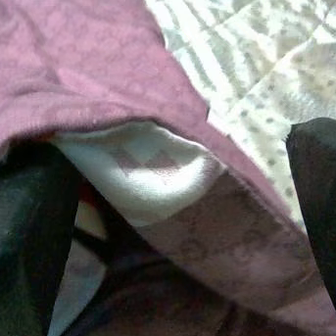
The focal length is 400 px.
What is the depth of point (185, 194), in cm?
8.5
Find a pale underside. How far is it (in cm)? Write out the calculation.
Position in the image: (137, 171)
Edges: (100, 193), (166, 129)
Span in pixels = √((166 - 100)² + (193 - 129)²) = 92 px
Real span ≈ 1.9 cm
Depth = focal length · real span / span in pixels = 400 · 1.9 / 92 = 8.3 cm
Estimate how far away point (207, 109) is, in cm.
29.5
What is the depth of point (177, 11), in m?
0.51
